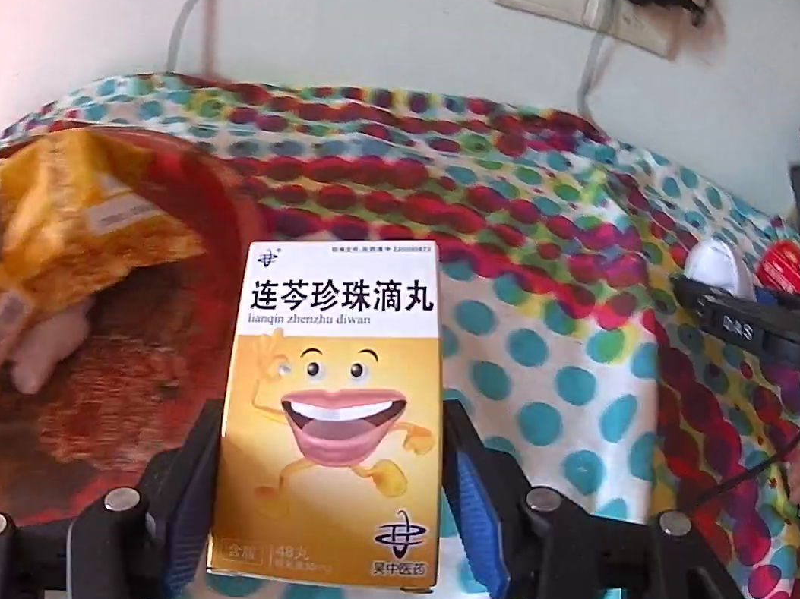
Query: Would a 3 cm slot accommodate the yellow medicine box at (x=329, y=470) widthwise? Answer yes or no.
Result: no
Query: Roughly how far is the yellow snack bag at (x=80, y=227) from the yellow medicine box at (x=329, y=470) in the actual scene? Give it in centimetres.
Result: 17.4 cm
Query: Which lies at the greater depth: the yellow medicine box at (x=329, y=470) or the yellow snack bag at (x=80, y=227)?
Result: the yellow snack bag
